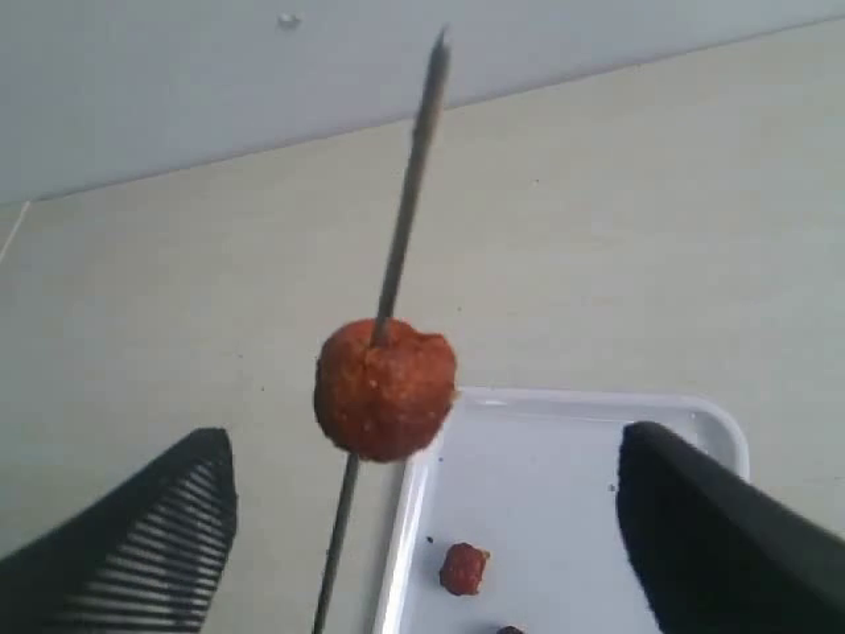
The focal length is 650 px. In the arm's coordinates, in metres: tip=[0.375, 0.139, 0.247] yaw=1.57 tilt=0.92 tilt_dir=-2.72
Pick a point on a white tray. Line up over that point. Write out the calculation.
White tray: pixel (515, 481)
Going straight down, the gripper lands at: (658, 565)
Offset right in the picture ≈ -0.075 m
Offset up in the picture ≈ 0.047 m
Picture right, in the arm's axes = (cos(yaw), sin(yaw)) = (cos(1.57), sin(1.57)) = (0.001, 1.000)
Picture up, in the arm's axes = (-sin(yaw), cos(yaw)) = (-1.000, 0.001)
Move = offset right · picture right + offset up · picture up = -0.075 · (0.001, 1.000) + 0.047 · (-1.000, 0.001) = (-0.047, -0.075) m
Goal = tip + move = (0.375, 0.139) + (-0.047, -0.075) = (0.328, 0.064) m
Distance to move = √((-0.047)² + (-0.075)²) = 0.089 m
Lined up before the move (within 0.02 m)? 0.089 ≥ 0.02, so no
